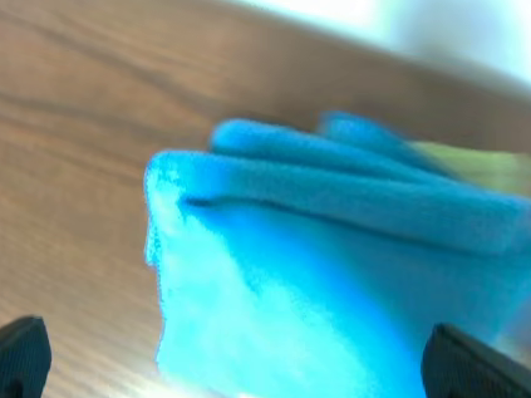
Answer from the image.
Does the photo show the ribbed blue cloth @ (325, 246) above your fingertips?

Yes.

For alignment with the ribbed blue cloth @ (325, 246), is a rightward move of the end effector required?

Yes

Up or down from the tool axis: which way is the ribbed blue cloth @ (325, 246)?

Move down.

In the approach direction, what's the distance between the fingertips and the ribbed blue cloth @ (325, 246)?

Something like 3.1 inches.

